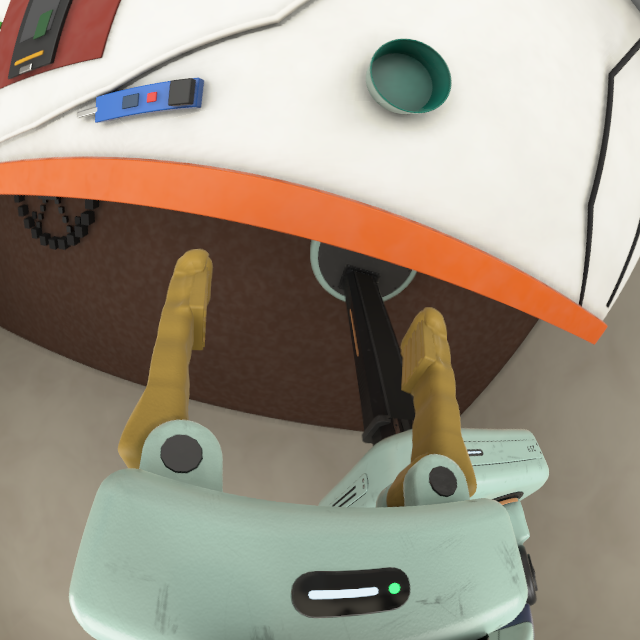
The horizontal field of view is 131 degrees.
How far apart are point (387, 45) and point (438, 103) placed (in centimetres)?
8.3

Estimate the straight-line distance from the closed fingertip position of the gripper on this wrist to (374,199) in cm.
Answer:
24.4

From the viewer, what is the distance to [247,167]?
296 millimetres

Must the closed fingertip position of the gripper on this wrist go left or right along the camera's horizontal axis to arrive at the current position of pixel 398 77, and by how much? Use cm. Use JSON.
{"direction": "right", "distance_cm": 9.2}

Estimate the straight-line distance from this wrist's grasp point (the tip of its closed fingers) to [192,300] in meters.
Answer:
0.06

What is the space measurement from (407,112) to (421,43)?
86 mm

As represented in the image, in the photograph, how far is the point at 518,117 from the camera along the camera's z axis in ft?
0.78

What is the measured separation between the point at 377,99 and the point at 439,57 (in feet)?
0.29

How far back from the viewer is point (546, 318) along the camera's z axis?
15.90 inches

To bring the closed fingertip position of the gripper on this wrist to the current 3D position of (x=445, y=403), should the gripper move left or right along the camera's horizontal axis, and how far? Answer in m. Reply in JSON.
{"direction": "right", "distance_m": 0.046}

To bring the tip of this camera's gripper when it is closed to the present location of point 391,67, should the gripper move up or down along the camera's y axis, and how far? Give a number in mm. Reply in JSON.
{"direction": "up", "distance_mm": 279}

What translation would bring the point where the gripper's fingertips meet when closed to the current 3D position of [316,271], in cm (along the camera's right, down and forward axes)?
(-1.1, -17.3, 90.3)

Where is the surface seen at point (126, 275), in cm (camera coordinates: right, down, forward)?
(-102.7, -23.6, 123.3)

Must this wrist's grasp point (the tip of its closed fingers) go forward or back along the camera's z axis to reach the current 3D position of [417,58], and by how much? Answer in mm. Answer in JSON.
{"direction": "forward", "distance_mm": 72}

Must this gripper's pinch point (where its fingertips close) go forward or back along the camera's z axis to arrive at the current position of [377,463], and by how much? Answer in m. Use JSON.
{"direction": "forward", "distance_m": 0.105}

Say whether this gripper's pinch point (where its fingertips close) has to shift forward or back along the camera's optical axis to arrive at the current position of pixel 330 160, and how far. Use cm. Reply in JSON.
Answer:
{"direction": "forward", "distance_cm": 15.9}

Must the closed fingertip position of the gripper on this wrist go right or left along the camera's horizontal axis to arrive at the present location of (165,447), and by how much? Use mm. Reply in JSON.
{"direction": "left", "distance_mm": 30}

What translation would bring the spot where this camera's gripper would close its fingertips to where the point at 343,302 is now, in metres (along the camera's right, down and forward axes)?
(0.116, -0.076, 1.218)

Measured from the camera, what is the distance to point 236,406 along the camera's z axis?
183.9 cm

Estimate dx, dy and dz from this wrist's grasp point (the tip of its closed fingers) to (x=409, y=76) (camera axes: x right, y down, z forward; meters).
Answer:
(0.106, -0.272, 0.090)
